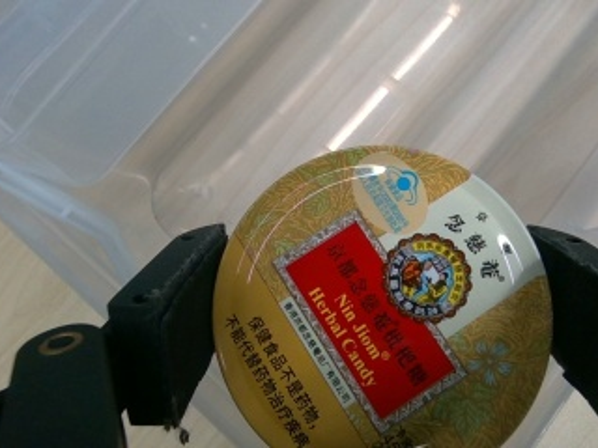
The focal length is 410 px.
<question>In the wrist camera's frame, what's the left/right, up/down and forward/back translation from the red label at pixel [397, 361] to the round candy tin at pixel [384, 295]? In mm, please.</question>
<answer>left 2, then up 12, then forward 1</answer>
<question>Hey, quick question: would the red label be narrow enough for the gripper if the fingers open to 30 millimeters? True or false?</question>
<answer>True.</answer>
